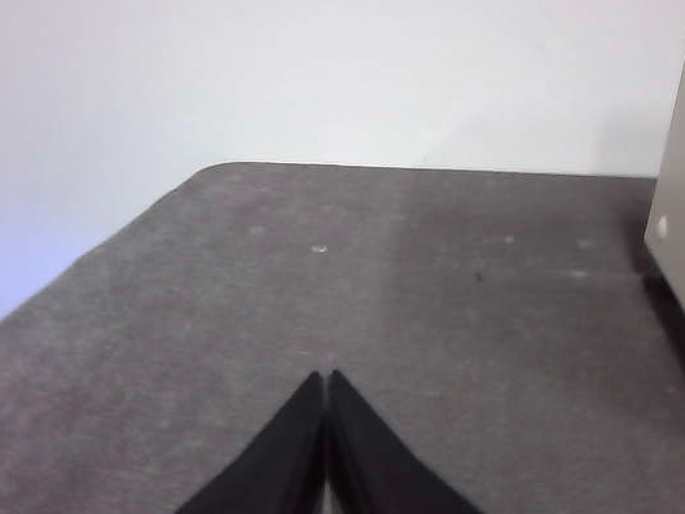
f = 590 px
(1) Compute the depth of the spot at pixel [560, 465] in camera coordinates. Roughly is fine.
Solution: 310 mm
(2) Which is closest to the camera between the spot at pixel [5, 328] and the spot at pixel [411, 456]?
Solution: The spot at pixel [411, 456]
(3) Which is further off, the spot at pixel [543, 360] or the spot at pixel [482, 474]?
Solution: The spot at pixel [543, 360]
(4) What distance separates the spot at pixel [380, 220] from the camera? Roughly is fine.
Solution: 606 mm
(5) How far is the spot at pixel [545, 455] away from the spot at pixel [543, 360]? Roughly is fine.
Solution: 86 mm
(6) What's the depth to the spot at pixel [545, 455]? Roughly is fine.
Solution: 317 mm
